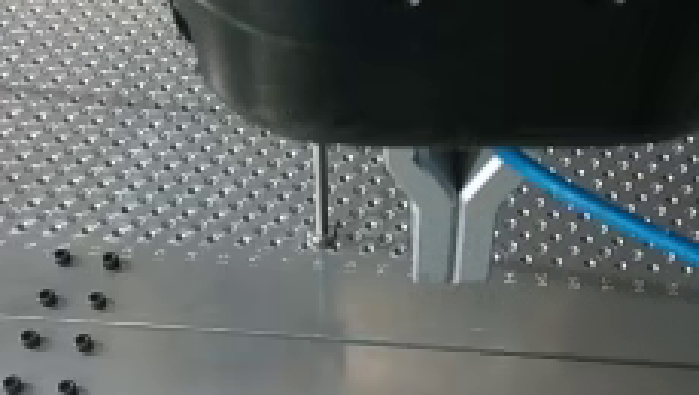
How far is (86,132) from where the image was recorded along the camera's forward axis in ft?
2.15

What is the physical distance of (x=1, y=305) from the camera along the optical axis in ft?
1.83

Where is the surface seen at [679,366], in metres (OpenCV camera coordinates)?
(0.192, 0.098, 0.533)

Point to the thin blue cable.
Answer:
[697, 259]

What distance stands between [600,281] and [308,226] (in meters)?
0.19

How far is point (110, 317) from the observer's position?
55.2 centimetres

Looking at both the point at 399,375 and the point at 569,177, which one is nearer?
the point at 399,375

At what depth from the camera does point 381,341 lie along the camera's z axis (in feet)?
1.78

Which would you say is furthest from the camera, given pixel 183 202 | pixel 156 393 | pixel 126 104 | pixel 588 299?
pixel 126 104

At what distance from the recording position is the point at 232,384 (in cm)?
52.3

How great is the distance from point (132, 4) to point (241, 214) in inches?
9.76

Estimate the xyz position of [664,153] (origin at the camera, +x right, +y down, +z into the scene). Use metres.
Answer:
(0.221, -0.031, 0.644)

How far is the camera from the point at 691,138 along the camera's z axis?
655 mm

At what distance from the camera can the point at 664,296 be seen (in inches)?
22.24

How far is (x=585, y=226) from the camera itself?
600mm

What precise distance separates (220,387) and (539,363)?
0.18 metres

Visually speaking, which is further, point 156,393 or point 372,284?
point 372,284

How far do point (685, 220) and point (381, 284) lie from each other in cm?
20.8
